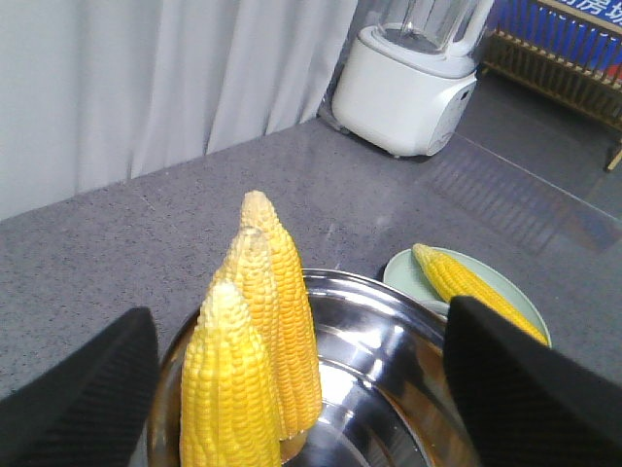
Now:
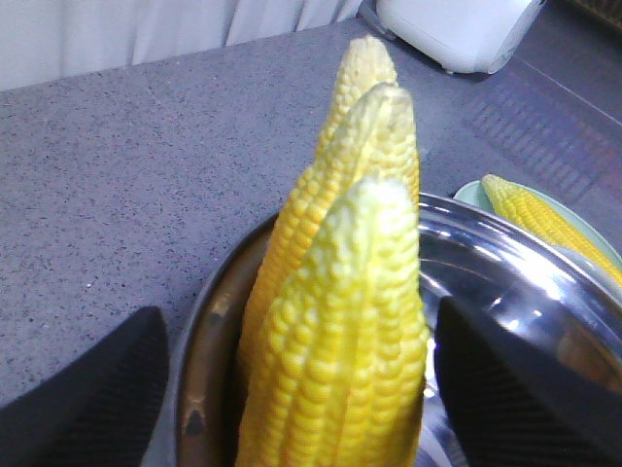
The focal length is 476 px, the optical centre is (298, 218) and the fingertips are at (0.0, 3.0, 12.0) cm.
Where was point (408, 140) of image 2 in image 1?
[263, 254]
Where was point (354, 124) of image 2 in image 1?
[233, 248]
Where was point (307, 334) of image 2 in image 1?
[199, 358]
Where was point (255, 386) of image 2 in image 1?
[182, 392]
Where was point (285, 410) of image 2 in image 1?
[192, 398]
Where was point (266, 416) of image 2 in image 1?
[186, 404]
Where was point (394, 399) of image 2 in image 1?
[242, 387]
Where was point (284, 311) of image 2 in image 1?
[190, 348]
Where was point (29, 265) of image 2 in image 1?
[53, 342]
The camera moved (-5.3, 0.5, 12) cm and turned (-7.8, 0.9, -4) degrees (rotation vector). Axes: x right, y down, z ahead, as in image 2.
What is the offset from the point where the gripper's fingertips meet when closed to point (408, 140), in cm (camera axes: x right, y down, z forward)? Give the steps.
Same point in image 1: (263, 254)
Lens distortion: small
Without the rotation = (263, 254) rotated by (7.8, -0.9, 4) degrees = (255, 186)
Shift in x = 255 − 408 = -153 px
Pixels from centre = 255 − 298 = -43 px
Depth = (focal length × move right − pixels from centre × move ahead) ÷ shift = (476 × (-5.3) − (-43) × 12) ÷ (-153) = (-2522.8 − (-516)) ÷ (-153) = -2006.8 ÷ (-153) = 13.1 cm
Right of the camera = (x − centre x) × depth ÷ focal length = (408 − 298) × 13.1 ÷ 476 = 3.0 cm
Down from the camera = (y − centre y) × depth ÷ focal length = (140 − 218) × 13.1 ÷ 476 = -2.1 cm
From the fingertips = (right, down, depth) − fingertips = (3.0, -2.1, 13.1) − (0.0, 3.0, 12.0) = (3.0, -5.1, 1.1) cm
Would closing now pinch that exact spot? no
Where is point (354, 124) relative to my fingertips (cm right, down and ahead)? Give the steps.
Same point in image 1: (233, 248)
Lens distortion: small
Without the rotation = (233, 248) rotated by (7.8, -0.9, 4) degrees = (226, 178)
Shift in x = 226 − 354 = -128 px
Pixels from centre = 226 − 298 = -72 px
Depth = (focal length × move right − pixels from centre × move ahead) ÷ shift = (476 × (-5.3) − (-72) × 12) ÷ (-128) = (-2522.8 − (-864)) ÷ (-128) = -1658.8 ÷ (-128) = 13.0 cm
Right of the camera = (x − centre x) × depth ÷ focal length = (354 − 298) × 13.0 ÷ 476 = 1.5 cm
Down from the camera = (y − centre y) × depth ÷ focal length = (124 − 218) × 13.0 ÷ 476 = -2.6 cm
From the fingertips = (right, down, depth) − fingertips = (1.5, -2.6, 13.0) − (0.0, 3.0, 12.0) = (1.5, -5.6, 1.0) cm
Would closing now pinch that exact spot? no
